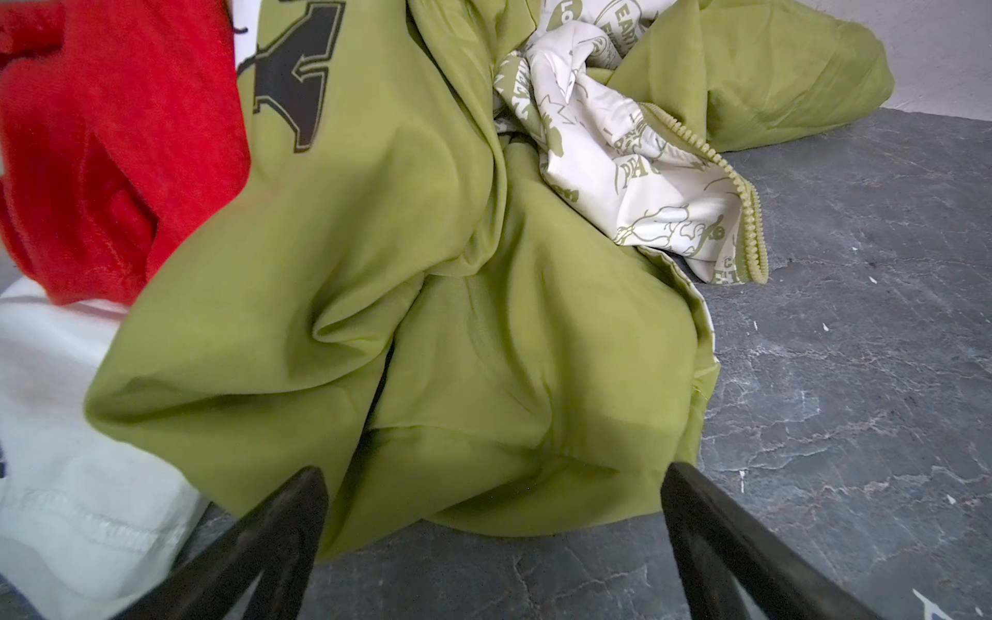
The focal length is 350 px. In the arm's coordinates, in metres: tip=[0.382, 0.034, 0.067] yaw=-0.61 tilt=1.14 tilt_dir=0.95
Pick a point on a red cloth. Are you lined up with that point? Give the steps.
Red cloth: pixel (125, 143)
Where the gripper would land if lowered vertically: (491, 519)
Offset right in the picture ≈ -0.120 m
Offset up in the picture ≈ 0.090 m
Picture right, in the arm's axes = (cos(yaw), sin(yaw)) = (cos(-0.61), sin(-0.61)) = (0.820, -0.573)
Picture up, in the arm's axes = (-sin(yaw), cos(yaw)) = (0.573, 0.820)
Move = offset right × picture right + offset up × picture up = -0.120 × (0.820, -0.573) + 0.090 × (0.573, 0.820) = (-0.047, 0.143) m
Target = tip + move = (0.382, 0.034) + (-0.047, 0.143) = (0.335, 0.177) m
Length of the move = √((-0.047)² + 0.143²) = 0.151 m
Lined up (within 0.02 m)? 0.151 ≥ 0.02, so no
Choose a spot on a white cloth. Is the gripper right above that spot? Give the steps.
White cloth: pixel (101, 511)
Where the gripper would land if lowered vertically: (491, 519)
Offset right in the picture ≈ -0.125 m
Offset up in the picture ≈ 0.001 m
Picture right, in the arm's axes = (cos(yaw), sin(yaw)) = (cos(-0.61), sin(-0.61)) = (0.820, -0.573)
Picture up, in the arm's axes = (-sin(yaw), cos(yaw)) = (0.573, 0.820)
Move = offset right × picture right + offset up × picture up = -0.125 × (0.820, -0.573) + 0.001 × (0.573, 0.820) = (-0.102, 0.072) m
Target = tip + move = (0.382, 0.034) + (-0.102, 0.072) = (0.280, 0.106) m
Length of the move = √((-0.102)² + 0.072²) = 0.125 m
Lined up (within 0.02 m)? 0.125 ≥ 0.02, so no
